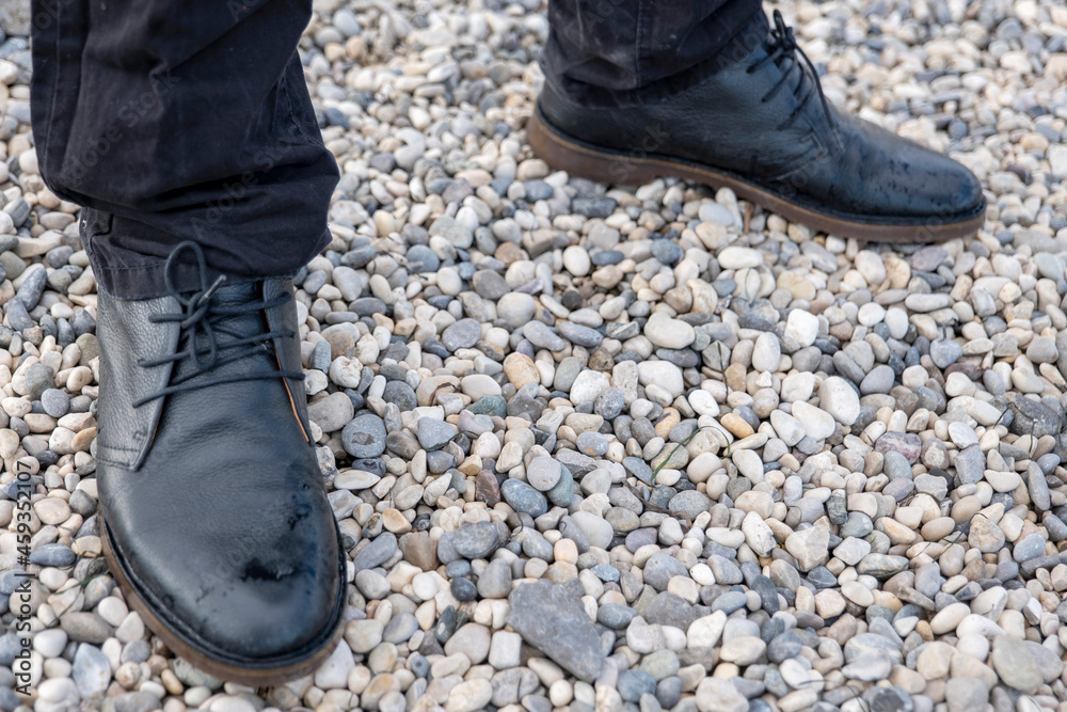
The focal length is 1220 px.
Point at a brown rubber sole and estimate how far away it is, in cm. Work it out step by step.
Pixel: (747, 190)
Opposite edges: (526, 139), (977, 228)
Size in the image = √((977 - 526)² + (228 - 139)²) = 460 px
Real size ≈ 30.2 cm
Depth = focal length × real size / size in the image = 1220 × 30.2 / 460 = 80.1 cm
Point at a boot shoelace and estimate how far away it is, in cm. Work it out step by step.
Pixel: (208, 332)
Opposite edges: (172, 251), (236, 381)
Size in the image = √((236 - 172)² + (381 - 251)²) = 145 px
Real size ≈ 7.0 cm
Depth = focal length × real size / size in the image = 1220 × 7.0 / 145 = 58.9 cm
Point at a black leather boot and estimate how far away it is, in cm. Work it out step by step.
Pixel: (769, 152)
Opposite edges: (539, 104), (981, 193)
Size in the image = √((981 - 539)² + (193 - 104)²) = 451 px
Real size ≈ 28.5 cm
Depth = focal length × real size / size in the image = 1220 × 28.5 / 451 = 77.1 cm
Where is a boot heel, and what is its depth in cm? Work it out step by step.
Pixel: (588, 157)
Opposite edges: (526, 136), (666, 174)
Size in the image = √((666 - 526)² + (174 - 136)²) = 145 px
Real size ≈ 9.7 cm
Depth = focal length × real size / size in the image = 1220 × 9.7 / 145 = 81.6 cm
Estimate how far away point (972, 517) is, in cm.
64.1
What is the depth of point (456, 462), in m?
0.648
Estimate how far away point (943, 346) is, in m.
0.727
